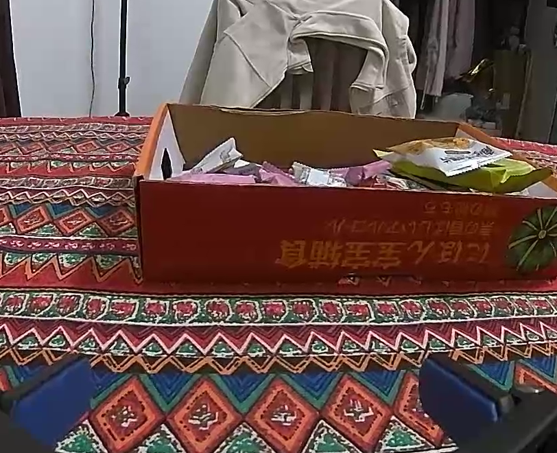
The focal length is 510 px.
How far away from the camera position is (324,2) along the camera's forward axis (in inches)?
46.69

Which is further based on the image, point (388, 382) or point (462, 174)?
point (462, 174)

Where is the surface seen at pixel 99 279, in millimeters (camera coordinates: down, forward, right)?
(35, 319, -116)

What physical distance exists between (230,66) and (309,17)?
0.765 ft

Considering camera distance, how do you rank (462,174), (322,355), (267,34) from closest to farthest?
(322,355)
(462,174)
(267,34)

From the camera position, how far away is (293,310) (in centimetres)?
31.1

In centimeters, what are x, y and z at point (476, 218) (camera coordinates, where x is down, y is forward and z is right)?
(-0.6, 33.3, 13.5)

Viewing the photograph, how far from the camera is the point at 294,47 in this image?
1208 millimetres

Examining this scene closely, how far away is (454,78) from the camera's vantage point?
11.337 feet

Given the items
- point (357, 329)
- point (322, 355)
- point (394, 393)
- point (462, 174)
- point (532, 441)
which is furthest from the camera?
point (462, 174)

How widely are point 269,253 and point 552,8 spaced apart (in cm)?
395.5

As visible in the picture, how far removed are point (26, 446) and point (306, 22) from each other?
1241 millimetres

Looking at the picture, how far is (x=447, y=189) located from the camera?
34.3 cm

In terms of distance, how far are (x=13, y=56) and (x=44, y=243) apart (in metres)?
0.92

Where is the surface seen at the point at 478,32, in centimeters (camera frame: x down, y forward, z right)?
(-145.3, 346.1, 151.1)

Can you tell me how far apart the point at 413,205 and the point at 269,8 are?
3.254 feet

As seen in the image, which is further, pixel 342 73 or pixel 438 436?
pixel 342 73

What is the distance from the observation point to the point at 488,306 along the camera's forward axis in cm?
33.1

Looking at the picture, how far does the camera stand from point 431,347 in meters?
0.29

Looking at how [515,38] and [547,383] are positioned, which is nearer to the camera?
[547,383]

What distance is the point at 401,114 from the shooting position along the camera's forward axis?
128.7cm

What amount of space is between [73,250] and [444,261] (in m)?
0.26

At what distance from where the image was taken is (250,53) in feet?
3.88
